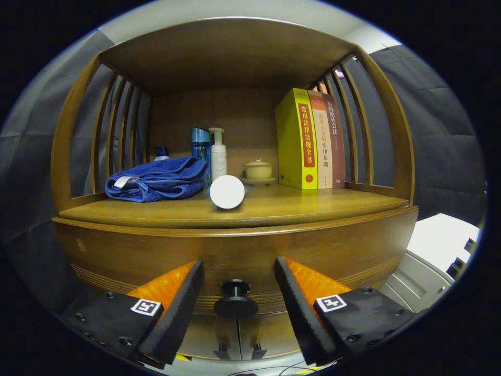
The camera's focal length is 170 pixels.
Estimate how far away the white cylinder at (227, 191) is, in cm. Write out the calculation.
True size ~ 4.0 cm
Edge pixels: (209, 191), (245, 191)
Apparent size = 245 - 209 = 36 px
Distance from the camera = focal length * true size / apparent size = 170 * 4.0 / 36 = 18.9 cm
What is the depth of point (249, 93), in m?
0.478
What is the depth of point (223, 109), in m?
0.491
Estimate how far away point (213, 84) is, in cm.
41.8
